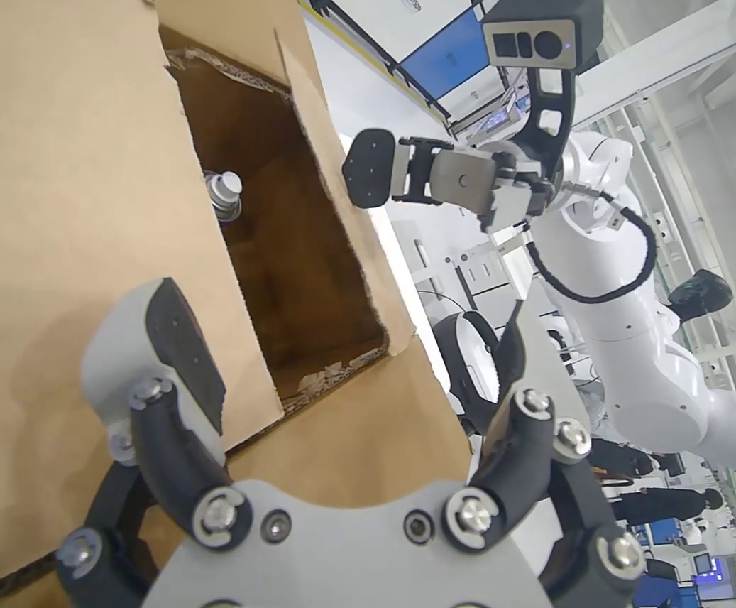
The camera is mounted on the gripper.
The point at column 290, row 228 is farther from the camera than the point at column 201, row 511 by 31 cm.
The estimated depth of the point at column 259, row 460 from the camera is 15 cm.
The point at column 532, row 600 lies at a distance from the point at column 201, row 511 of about 6 cm.
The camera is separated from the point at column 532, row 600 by 5 cm.
